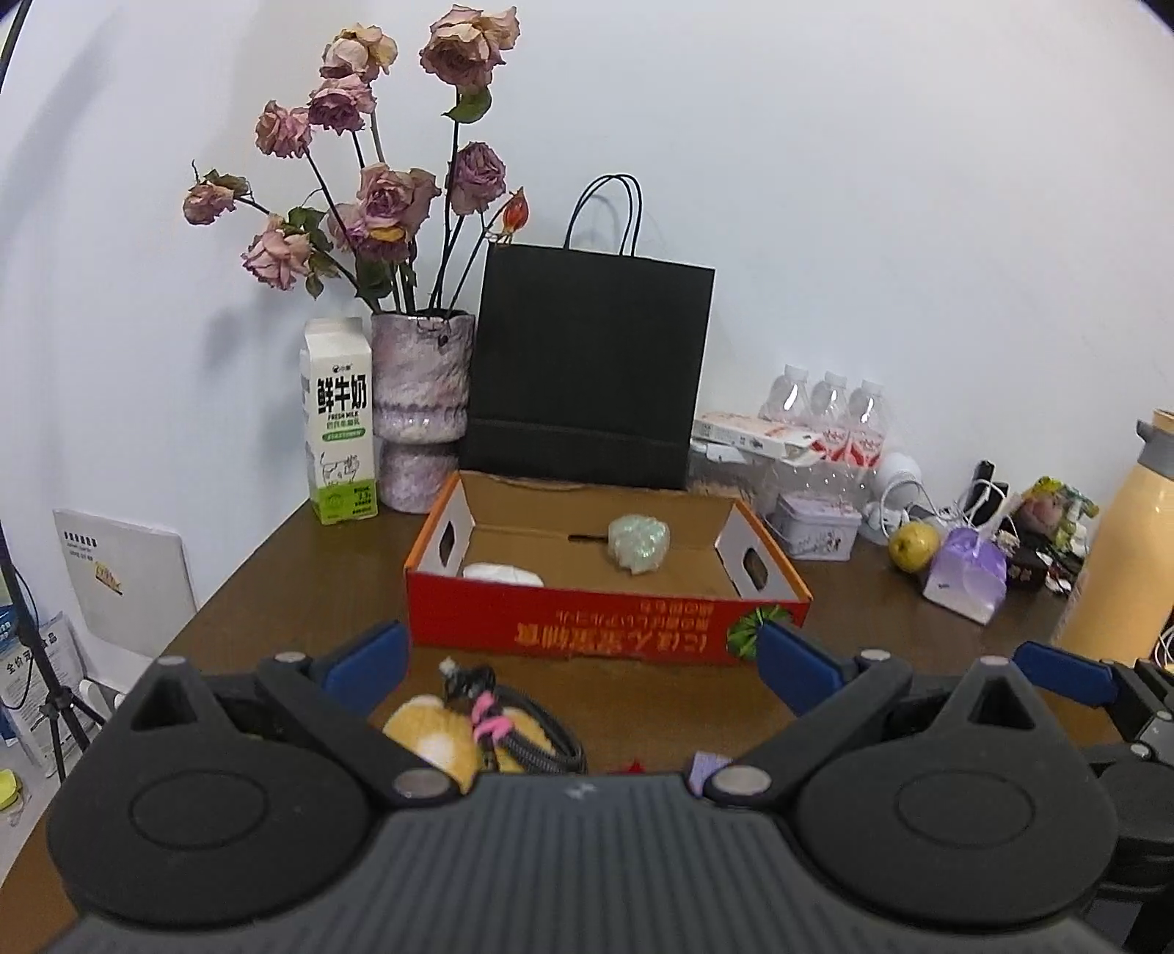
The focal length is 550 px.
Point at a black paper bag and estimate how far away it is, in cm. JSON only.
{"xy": [588, 346], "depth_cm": 58.4}
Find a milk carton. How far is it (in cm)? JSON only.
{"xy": [336, 356], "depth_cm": 53.7}
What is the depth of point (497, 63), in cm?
33.1
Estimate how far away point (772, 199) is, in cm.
61.7
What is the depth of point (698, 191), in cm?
61.7
